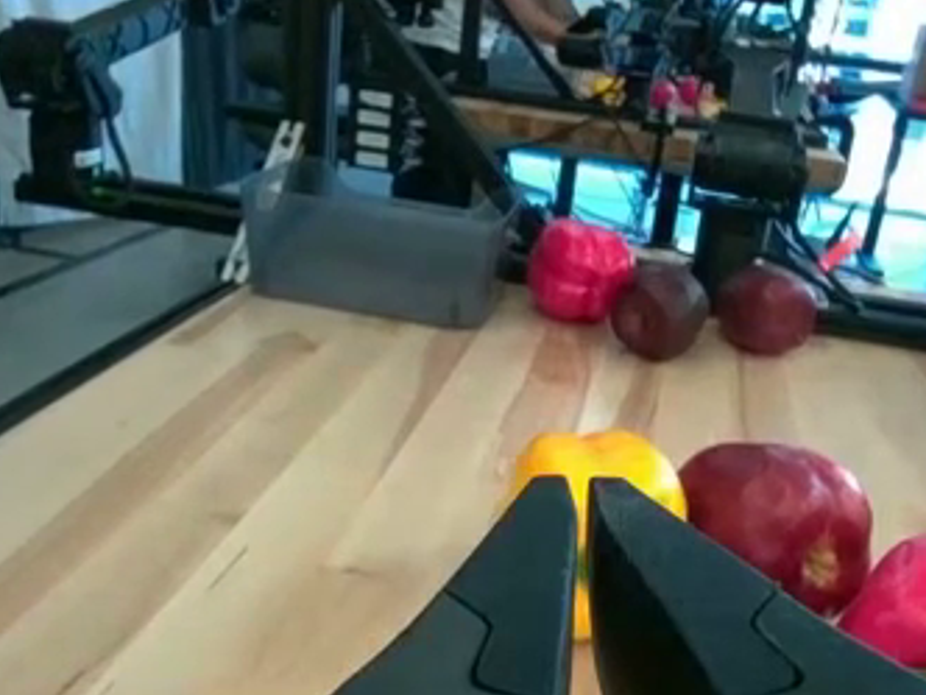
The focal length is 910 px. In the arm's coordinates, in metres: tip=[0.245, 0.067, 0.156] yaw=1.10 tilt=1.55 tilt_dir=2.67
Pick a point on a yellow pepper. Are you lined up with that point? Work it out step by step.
Yellow pepper: pixel (606, 456)
Going straight down, the gripper lands: below the image
Gap right in the image ≈ 0.038 m
Gap up in the image ≈ 0.217 m
Image right, in the arm's axes = (cos(yaw), sin(yaw)) = (cos(1.10), sin(1.10)) = (0.454, 0.891)
Image up, in the arm's axes = (-sin(yaw), cos(yaw)) = (-0.891, 0.454)
Move = gap right × image right + gap up × image up = 0.038 × (0.454, 0.891) + 0.217 × (-0.891, 0.454) = (-0.176, 0.132) m
Target = tip + move = (0.245, 0.067) + (-0.176, 0.132) = (0.069, 0.199) m
Length of the move = √((-0.176)² + 0.132²) = 0.220 m
Lined up (within 0.02 m)? 0.220 ≥ 0.02, so no
